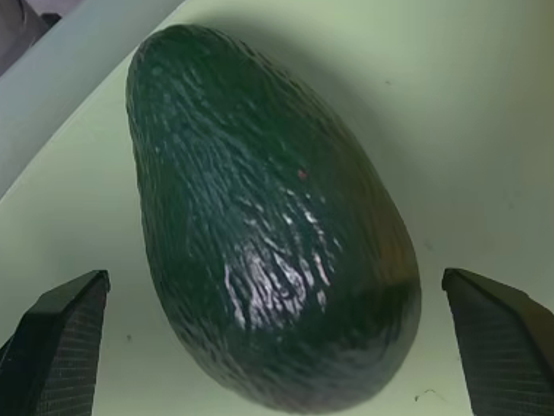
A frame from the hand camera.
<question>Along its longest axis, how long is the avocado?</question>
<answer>The longest measurement of the avocado is around 99mm.</answer>
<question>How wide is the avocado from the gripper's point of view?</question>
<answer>The physical width of the avocado comes out to 56mm.</answer>
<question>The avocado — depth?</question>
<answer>From the viewpoint of this photo, the avocado is 118mm away.</answer>
